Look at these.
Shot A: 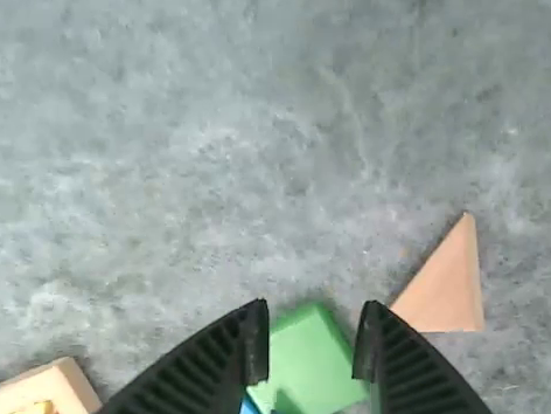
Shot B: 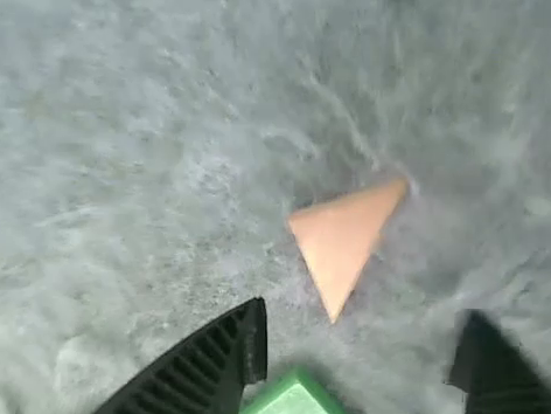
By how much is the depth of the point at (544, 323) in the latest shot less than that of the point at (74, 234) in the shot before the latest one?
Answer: 3.2 cm.
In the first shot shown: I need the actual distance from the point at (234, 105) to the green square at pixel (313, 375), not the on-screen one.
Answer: 8.9 cm.
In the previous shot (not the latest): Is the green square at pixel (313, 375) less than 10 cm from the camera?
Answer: No.
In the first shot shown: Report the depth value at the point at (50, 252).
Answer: 18.2 cm.
